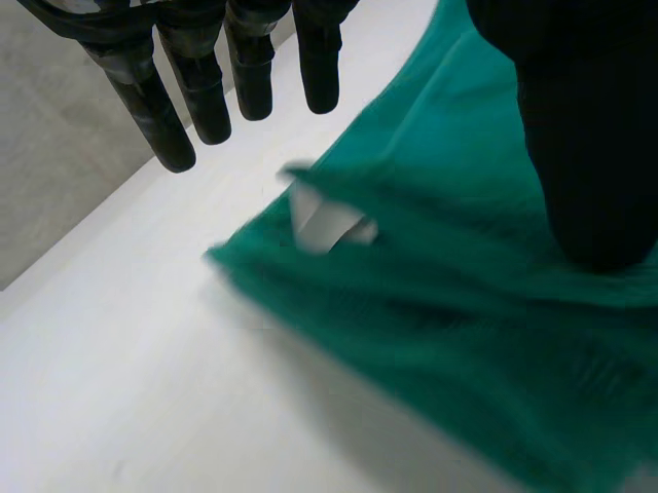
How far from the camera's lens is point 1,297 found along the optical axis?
0.509 m

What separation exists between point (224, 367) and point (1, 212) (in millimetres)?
487

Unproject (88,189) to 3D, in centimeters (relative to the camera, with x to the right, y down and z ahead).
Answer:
(-35.5, -8.9, 59.1)

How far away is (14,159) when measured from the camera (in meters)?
0.532

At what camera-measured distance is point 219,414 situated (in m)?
0.223

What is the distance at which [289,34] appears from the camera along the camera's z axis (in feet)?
2.455

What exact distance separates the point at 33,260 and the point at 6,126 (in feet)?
0.589

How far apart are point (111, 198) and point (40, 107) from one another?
146 millimetres

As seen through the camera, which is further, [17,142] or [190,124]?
[190,124]

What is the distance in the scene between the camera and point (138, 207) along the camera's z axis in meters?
0.470

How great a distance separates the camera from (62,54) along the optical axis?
1.788ft

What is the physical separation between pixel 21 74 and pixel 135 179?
7.31 inches

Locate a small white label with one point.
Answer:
(329, 220)

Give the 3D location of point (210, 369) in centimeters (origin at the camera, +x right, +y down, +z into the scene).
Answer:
(-7.3, 7.3, 24.7)

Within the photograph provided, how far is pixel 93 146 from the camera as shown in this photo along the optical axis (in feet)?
1.919

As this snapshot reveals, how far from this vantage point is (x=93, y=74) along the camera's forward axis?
22.46 inches
